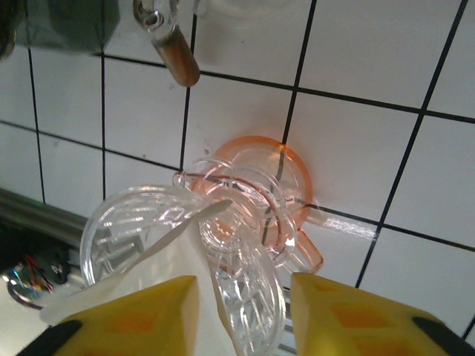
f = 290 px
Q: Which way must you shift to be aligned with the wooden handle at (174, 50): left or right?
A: Confirmed: left.
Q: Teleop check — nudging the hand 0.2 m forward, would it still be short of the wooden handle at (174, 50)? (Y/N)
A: N
